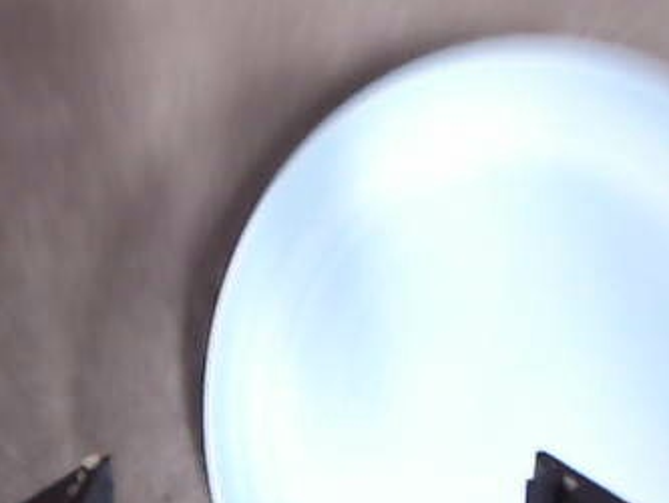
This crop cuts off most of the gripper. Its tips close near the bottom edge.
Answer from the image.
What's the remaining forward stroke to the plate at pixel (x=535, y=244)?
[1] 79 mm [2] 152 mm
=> [2] 152 mm
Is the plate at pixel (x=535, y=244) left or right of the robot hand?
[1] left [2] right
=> [2] right
